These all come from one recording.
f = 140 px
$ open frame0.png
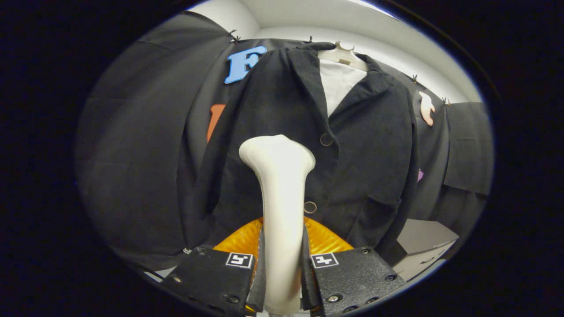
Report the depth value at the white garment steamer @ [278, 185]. I'd say 5 inches.
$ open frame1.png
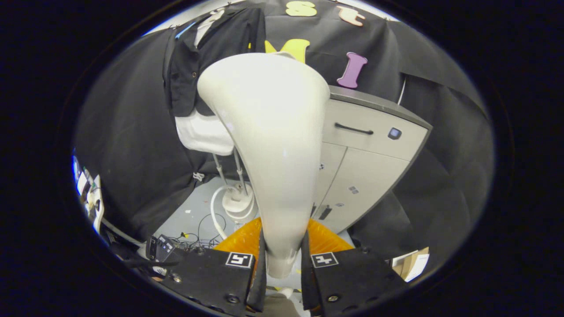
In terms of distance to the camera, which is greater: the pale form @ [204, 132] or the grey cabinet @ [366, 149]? It would be the pale form.
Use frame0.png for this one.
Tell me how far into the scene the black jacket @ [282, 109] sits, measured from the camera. Close to 9 inches.
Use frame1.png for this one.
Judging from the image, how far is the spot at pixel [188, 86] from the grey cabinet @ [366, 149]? Somewhere around 28 inches.
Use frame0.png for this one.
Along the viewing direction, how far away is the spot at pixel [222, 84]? I'd estimate 25 inches.
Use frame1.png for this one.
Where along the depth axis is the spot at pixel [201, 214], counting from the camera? Maybe 39 inches.
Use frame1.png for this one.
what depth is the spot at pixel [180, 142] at I'd say 40 inches.
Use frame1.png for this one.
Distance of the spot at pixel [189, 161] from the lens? It's about 47 inches away.
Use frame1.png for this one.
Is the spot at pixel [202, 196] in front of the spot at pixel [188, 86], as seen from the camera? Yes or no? No.
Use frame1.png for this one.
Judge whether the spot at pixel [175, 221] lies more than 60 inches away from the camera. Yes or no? No.
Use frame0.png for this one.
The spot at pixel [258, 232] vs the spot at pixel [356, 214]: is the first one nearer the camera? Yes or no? Yes.
